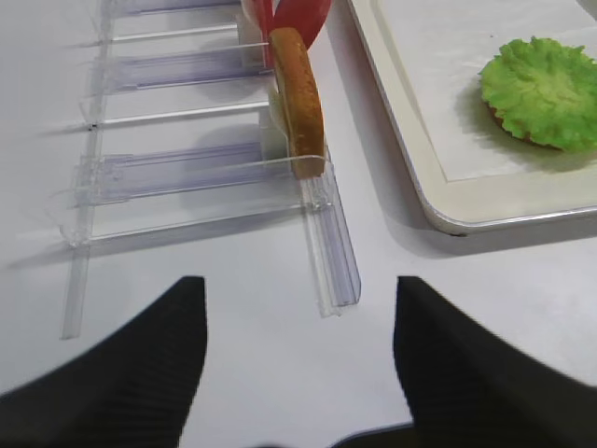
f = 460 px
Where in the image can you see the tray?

(431, 184)

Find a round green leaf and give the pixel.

(546, 93)

